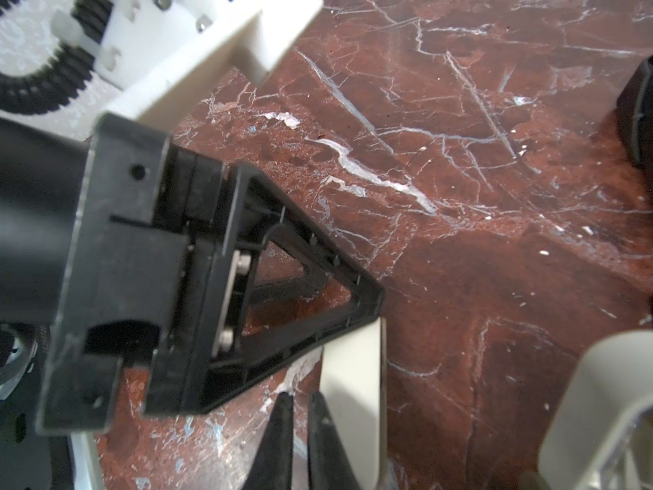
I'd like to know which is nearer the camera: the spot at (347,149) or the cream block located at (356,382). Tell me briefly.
The cream block located at (356,382) is in front.

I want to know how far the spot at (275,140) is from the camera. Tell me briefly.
Around 24.9 centimetres.

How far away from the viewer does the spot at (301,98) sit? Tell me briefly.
About 27.8 centimetres.

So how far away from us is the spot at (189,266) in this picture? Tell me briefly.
It's 6.3 centimetres away.

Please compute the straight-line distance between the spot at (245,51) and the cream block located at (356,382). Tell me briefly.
Just about 12.1 centimetres.

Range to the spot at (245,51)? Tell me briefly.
Roughly 9.3 centimetres from the viewpoint.

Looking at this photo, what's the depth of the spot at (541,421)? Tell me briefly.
It's 12.1 centimetres away.

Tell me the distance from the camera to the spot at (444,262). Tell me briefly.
16.2 centimetres.

